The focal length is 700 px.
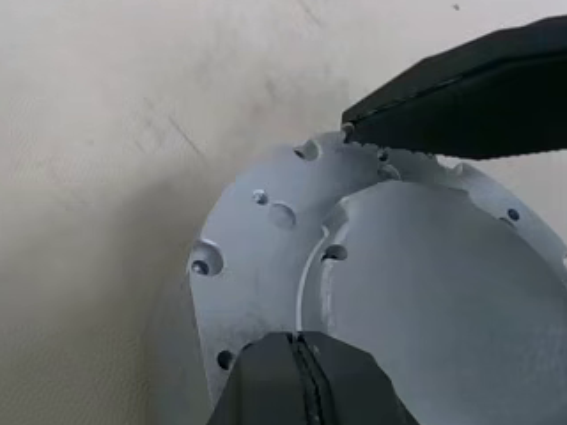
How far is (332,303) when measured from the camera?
0.384ft

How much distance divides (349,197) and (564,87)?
0.043 meters

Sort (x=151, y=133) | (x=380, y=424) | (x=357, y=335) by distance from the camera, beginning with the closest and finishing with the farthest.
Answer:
(x=380, y=424), (x=357, y=335), (x=151, y=133)

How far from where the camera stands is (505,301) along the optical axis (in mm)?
132

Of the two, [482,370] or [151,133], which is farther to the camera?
[151,133]

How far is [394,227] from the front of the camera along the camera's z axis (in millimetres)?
130

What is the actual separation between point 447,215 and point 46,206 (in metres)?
0.079

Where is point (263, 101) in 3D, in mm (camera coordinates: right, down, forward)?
(-6, -28, 188)

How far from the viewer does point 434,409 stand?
0.371 ft

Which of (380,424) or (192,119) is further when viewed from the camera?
(192,119)

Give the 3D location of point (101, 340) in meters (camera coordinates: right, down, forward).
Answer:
(-0.035, 0.025, 0.131)

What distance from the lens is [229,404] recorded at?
77 millimetres

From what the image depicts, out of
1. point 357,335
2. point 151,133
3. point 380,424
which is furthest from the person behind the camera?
point 151,133

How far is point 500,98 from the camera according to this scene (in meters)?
0.131

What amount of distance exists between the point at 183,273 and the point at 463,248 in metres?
0.054

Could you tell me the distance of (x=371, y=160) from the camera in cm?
13.9

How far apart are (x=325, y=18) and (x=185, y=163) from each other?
81 millimetres

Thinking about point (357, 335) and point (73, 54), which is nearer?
point (357, 335)

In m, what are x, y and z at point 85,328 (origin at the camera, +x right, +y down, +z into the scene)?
(-0.038, 0.022, 0.131)

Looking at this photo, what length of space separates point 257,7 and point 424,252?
107 millimetres

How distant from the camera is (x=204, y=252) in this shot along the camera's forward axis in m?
0.113

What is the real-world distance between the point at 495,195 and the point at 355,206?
0.036 m

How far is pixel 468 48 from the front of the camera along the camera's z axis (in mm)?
132
